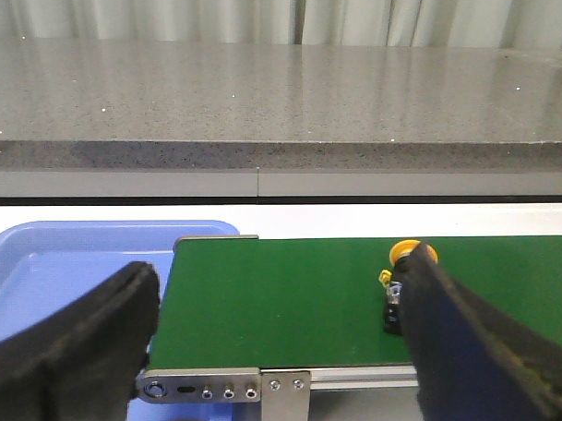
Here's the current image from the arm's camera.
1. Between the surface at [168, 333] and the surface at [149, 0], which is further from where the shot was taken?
surface at [149, 0]
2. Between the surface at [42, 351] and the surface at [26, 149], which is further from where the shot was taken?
surface at [26, 149]
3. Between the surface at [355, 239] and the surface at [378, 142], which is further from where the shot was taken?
surface at [378, 142]
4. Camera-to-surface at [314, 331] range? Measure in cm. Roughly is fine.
34
